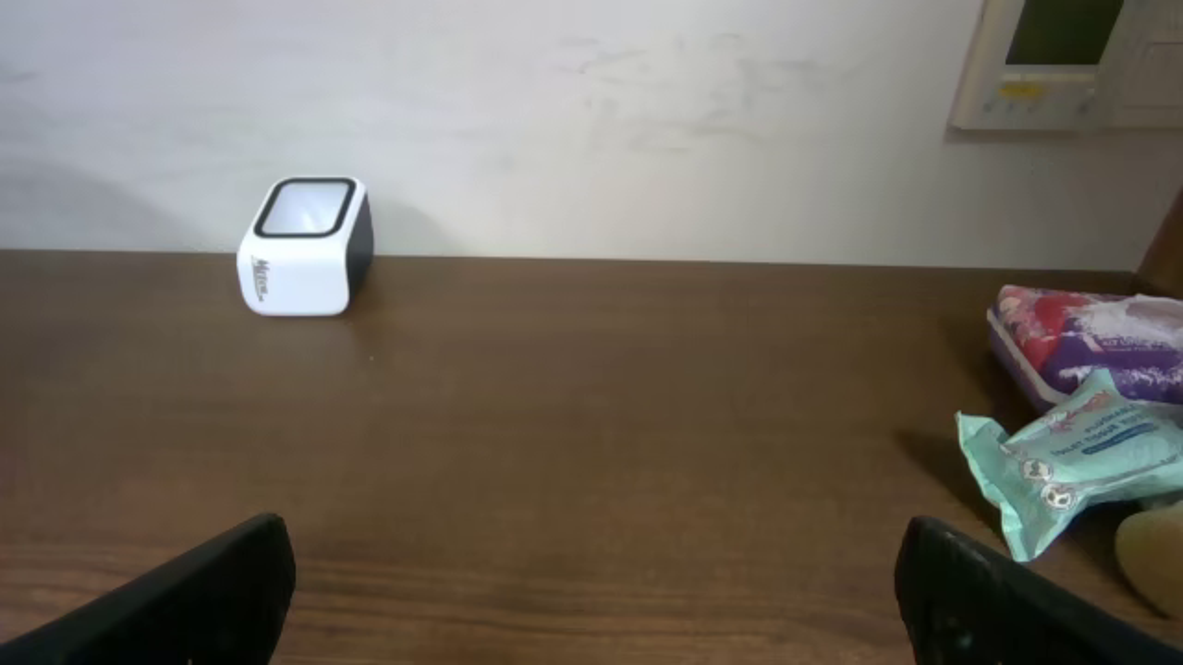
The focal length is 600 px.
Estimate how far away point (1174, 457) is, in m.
0.297
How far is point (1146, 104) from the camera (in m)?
0.517
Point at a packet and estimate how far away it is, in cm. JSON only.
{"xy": [1095, 453], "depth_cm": 30.3}
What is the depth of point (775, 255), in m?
0.616
